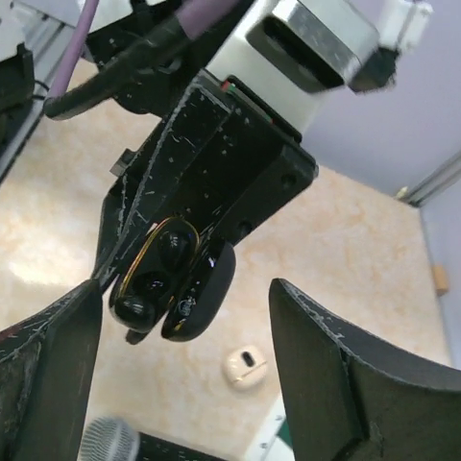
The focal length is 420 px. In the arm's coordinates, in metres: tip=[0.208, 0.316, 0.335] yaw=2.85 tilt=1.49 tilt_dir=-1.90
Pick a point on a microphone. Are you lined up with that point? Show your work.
Microphone: at (113, 442)
Going straight down, the gripper lands at: (149, 331)
Offset right in the picture ≈ 0.044 m, after correcting for the viewing angle (in raw pixels, the point is left of the landing spot)
Offset up in the picture ≈ -0.010 m
Picture right, in the arm's axes = (cos(yaw), sin(yaw)) = (cos(2.85), sin(2.85)) = (-0.958, 0.287)
Picture up, in the arm's axes = (-sin(yaw), cos(yaw)) = (-0.287, -0.958)
Move = offset right × picture right + offset up × picture up = 0.044 × (-0.958, 0.287) + (-0.010) × (-0.287, -0.958) = (-0.039, 0.022) m
Target = tip + move = (0.208, 0.316) + (-0.039, 0.022) = (0.169, 0.338) m
Distance to move = √((-0.039)² + 0.022²) = 0.045 m
Lined up (within 0.02 m)? 0.045 ≥ 0.02, so no
